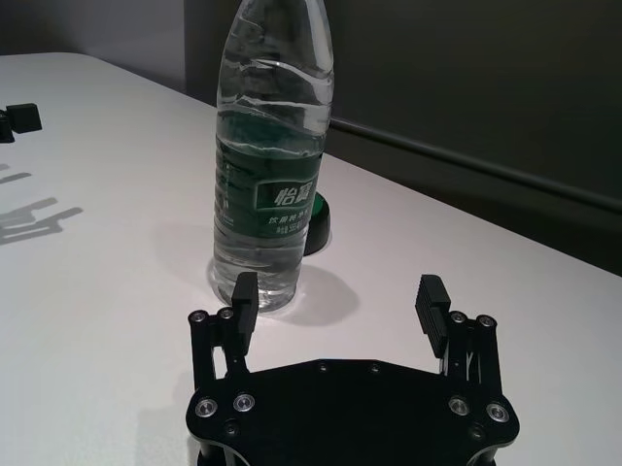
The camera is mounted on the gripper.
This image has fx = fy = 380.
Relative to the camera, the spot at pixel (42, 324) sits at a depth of 8.5 inches.
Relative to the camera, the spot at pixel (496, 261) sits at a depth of 14.0 inches.
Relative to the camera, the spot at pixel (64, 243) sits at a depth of 10.6 inches.
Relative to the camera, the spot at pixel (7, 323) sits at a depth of 8.4 inches.
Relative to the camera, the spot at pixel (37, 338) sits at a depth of 8.3 inches.
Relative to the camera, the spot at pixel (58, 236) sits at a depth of 10.8 inches.
